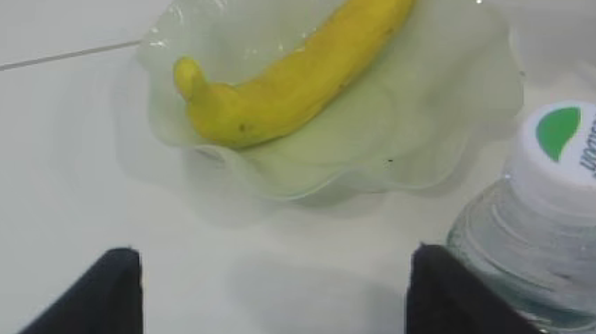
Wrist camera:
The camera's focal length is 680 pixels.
**Question:** What side-to-side motion aligns the claw with the banana?
**Answer:** 2.0 cm right

**Question:** How far is the pale green plate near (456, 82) displaced sideways from the gripper fingers?
**Answer:** 11.3 cm right

**Question:** how far ahead along the gripper direction is the pale green plate
**Answer:** Around 29.7 cm

